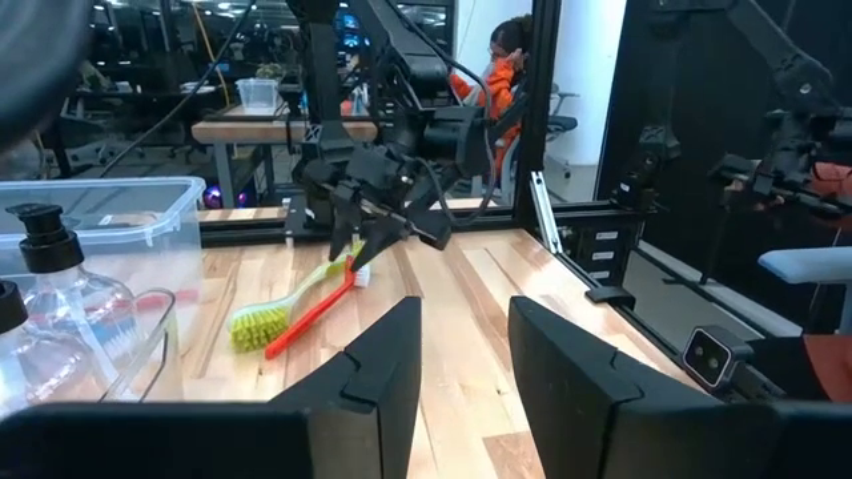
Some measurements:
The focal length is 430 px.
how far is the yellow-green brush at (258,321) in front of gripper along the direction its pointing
around 307 mm
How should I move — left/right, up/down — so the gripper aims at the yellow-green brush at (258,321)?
left: 193 mm, down: 179 mm
